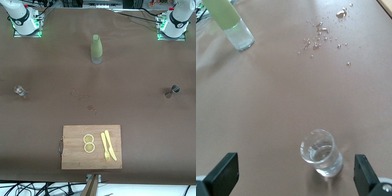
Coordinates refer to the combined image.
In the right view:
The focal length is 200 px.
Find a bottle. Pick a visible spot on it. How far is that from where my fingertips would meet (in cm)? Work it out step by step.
Where the fingertips would meet: at (298, 158), depth ≈ 16.4 cm
Bottle: at (222, 10), depth ≈ 57.5 cm
Forward = object depth - fingertip depth = 57.5 - 16.4 = 41.1 cm
Right of the fingertips ≈ -24.7 cm
Down from the fingertips ≈ -27.7 cm
Distance = sqrt(forward^2 + right^2 + down^2) = sqrt(41.1^2 + (-24.7)^2 + (-27.7)^2) = 55.4 cm
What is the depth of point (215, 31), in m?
0.88
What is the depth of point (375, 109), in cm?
34.5
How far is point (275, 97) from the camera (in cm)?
45.6
